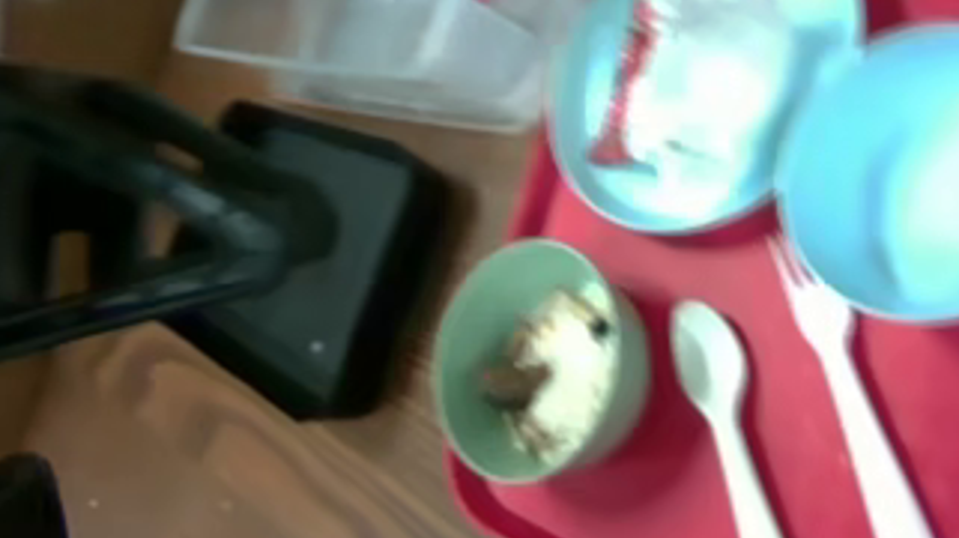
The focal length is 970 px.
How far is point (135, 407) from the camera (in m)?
0.809
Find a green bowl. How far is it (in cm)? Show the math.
Position in the image: (533, 267)
Edges: (540, 240), (540, 479)
Apparent size = 479 - 240 = 239 px
True size ~ 12.0 cm
Distance = focal length * true size / apparent size = 970 * 12.0 / 239 = 48.7 cm
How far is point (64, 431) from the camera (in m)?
0.882
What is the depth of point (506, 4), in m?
0.549
